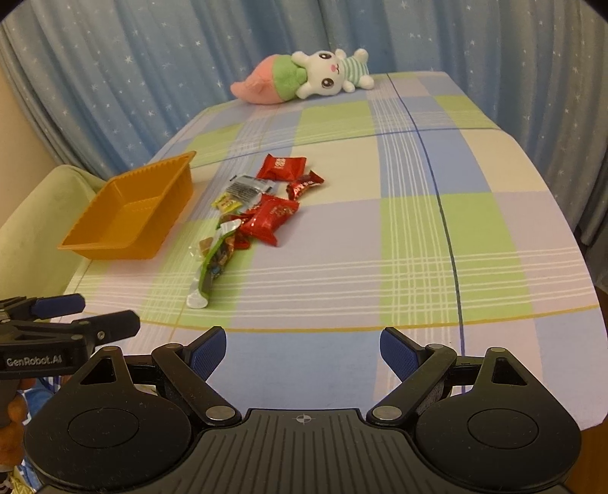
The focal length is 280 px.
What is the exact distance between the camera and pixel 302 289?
11.16 inches

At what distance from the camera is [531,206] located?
0.26m

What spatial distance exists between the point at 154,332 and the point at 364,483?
1.058 ft

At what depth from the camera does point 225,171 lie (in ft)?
1.60

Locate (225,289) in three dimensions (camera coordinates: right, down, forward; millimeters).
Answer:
(-87, 30, 310)

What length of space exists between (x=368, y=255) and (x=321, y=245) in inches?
2.15

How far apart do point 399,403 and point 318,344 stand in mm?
185

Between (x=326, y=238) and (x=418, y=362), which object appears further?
(x=326, y=238)

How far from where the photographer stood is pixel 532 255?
0.22 metres

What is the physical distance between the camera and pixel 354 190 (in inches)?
14.14

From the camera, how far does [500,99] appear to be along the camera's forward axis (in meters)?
0.69

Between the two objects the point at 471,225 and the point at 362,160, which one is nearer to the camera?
the point at 471,225

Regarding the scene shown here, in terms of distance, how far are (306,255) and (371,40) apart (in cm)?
79.0

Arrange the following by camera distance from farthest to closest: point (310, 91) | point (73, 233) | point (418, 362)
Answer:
point (310, 91) → point (73, 233) → point (418, 362)

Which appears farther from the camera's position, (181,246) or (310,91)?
(310,91)

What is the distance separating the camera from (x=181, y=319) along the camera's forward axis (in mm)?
300

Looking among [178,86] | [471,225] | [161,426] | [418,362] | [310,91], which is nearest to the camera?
[161,426]

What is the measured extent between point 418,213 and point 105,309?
44.9 cm

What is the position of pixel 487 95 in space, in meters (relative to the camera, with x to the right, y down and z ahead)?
(0.639, -0.578, 0.701)

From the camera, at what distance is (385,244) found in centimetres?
29.0

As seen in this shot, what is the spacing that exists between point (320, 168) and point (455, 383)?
0.38m

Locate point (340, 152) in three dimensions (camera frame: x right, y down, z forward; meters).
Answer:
(0.060, -0.177, 0.428)

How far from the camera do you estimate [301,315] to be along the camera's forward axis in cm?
26.4
